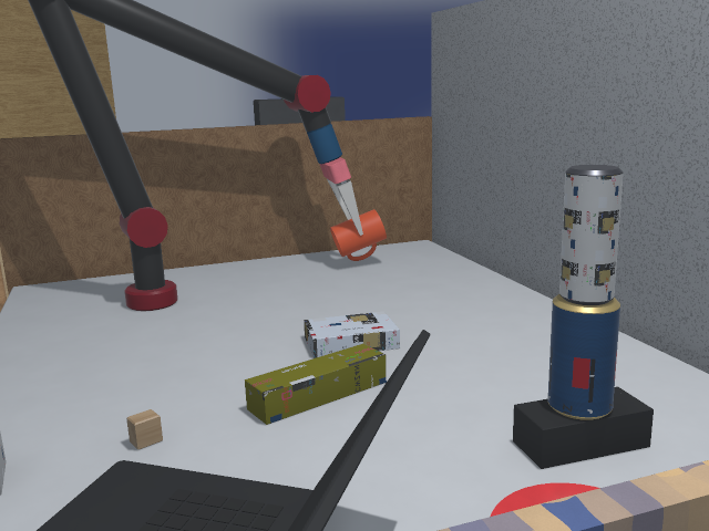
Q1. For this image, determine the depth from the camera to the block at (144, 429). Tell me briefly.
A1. Roughly 29.7 inches from the viewpoint.

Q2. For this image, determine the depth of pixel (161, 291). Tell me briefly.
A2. Roughly 48.2 inches from the viewpoint.

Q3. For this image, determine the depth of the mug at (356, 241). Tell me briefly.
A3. Roughly 55.6 inches from the viewpoint.

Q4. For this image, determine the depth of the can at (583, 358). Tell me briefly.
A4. Roughly 26.6 inches from the viewpoint.

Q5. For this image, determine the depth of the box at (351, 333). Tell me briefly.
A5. Roughly 39.2 inches from the viewpoint.

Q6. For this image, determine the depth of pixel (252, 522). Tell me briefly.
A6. Roughly 23.8 inches from the viewpoint.

